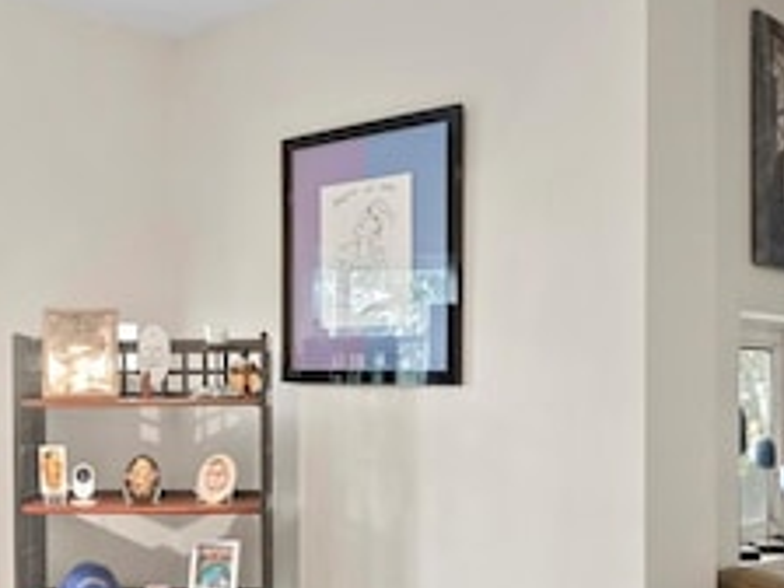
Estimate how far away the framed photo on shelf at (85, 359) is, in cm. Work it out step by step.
Opposite edges: (80, 309), (80, 398)
True span: about 26.8 cm
Apparent span = 398 - 309 = 89 px
Focal length: about 1090 px
Depth = focal length * true span / apparent span = 1090 * 26.8 / 89 = 328.2 cm
